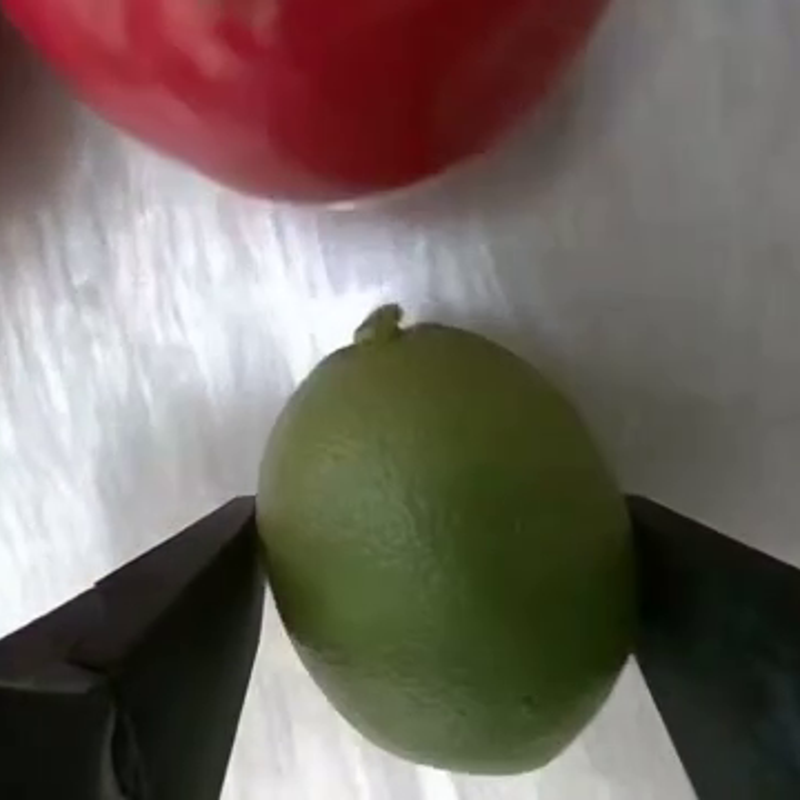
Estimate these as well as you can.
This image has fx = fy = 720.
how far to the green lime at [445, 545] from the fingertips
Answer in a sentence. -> The Euclidean distance from the gripper fingertips to the green lime at [445, 545] is 2.9cm.
